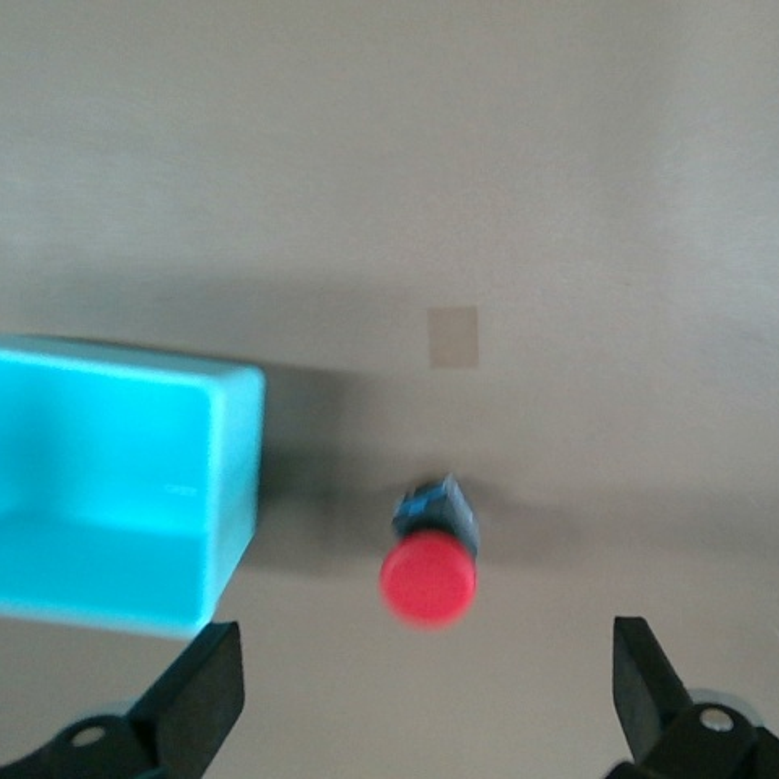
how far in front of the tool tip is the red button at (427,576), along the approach Around 8.0 cm.
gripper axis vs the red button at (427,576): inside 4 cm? Yes.
